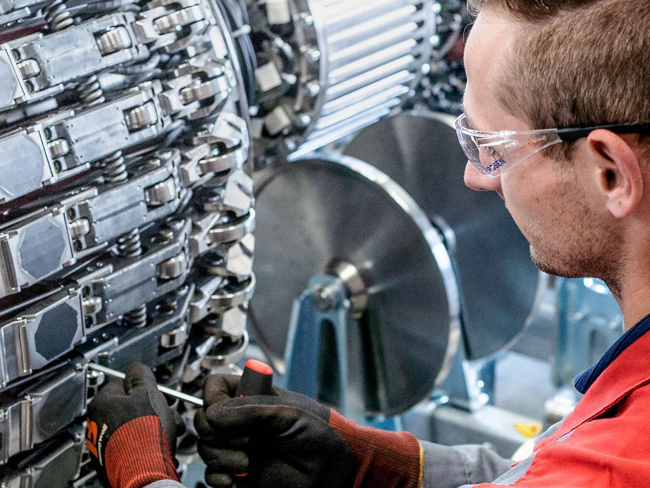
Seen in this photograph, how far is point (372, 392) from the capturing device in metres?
2.43

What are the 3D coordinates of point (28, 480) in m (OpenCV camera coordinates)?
(-0.32, 0.26, 1.53)

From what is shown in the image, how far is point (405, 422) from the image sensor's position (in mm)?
2684

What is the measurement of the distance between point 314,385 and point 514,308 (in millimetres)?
458

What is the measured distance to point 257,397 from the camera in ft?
5.31

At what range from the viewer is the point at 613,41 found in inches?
45.7

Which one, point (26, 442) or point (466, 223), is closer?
point (26, 442)

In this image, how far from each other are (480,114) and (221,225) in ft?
1.67

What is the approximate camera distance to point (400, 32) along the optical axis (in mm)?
2128

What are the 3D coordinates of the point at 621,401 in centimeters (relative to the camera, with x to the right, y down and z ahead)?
(25, 13, 119)

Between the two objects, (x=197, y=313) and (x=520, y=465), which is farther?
(x=197, y=313)

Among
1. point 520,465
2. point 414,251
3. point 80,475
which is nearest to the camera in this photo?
point 520,465

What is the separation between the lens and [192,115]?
1.62m

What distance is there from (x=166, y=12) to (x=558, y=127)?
0.57m

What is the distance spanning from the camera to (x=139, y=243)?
1588 millimetres

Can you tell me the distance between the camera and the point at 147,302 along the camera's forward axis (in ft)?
5.28

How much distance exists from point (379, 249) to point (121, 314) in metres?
0.78

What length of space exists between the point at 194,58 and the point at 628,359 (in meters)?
0.66

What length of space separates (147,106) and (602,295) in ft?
5.70

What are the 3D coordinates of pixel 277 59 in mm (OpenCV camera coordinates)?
(-66, -257, 2016)

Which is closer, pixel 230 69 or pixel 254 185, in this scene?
pixel 230 69

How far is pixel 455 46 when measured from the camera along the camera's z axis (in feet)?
8.22

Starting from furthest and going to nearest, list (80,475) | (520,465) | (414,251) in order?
(414,251) → (80,475) → (520,465)
